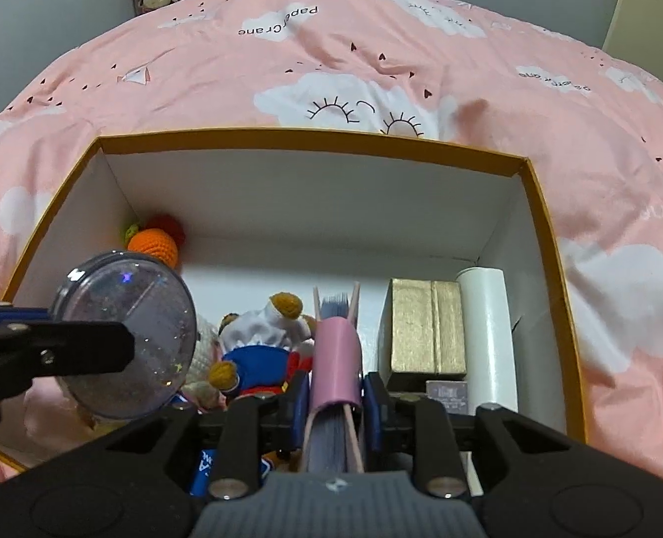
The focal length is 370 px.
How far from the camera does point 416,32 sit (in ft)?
1.903

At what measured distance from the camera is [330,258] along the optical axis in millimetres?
293

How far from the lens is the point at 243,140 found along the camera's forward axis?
0.218 meters

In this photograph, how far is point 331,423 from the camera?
120mm

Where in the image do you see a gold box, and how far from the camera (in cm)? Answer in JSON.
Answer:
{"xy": [427, 326], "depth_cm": 20.1}

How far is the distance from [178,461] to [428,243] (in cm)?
25.0

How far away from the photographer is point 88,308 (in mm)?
116

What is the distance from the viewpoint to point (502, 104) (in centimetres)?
30.2

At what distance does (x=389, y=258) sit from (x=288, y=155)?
11.7 cm

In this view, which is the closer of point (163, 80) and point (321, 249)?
point (321, 249)

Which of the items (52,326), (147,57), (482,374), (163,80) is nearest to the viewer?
(52,326)

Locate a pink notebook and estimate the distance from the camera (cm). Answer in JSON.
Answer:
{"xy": [337, 356], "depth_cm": 13.6}

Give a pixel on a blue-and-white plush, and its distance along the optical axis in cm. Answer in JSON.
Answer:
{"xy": [265, 346], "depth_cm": 19.8}

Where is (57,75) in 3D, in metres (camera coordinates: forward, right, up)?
(0.505, -0.537, 0.390)

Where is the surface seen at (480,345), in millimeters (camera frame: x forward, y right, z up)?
(194, 84, -42)

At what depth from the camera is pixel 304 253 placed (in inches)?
11.63

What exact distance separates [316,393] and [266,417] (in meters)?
0.035

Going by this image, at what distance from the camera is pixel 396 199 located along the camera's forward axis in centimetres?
24.9

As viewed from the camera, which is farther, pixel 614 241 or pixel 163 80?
pixel 163 80

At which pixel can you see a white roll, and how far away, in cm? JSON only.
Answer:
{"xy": [486, 326], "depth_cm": 19.9}

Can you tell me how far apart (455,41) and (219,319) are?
658 millimetres
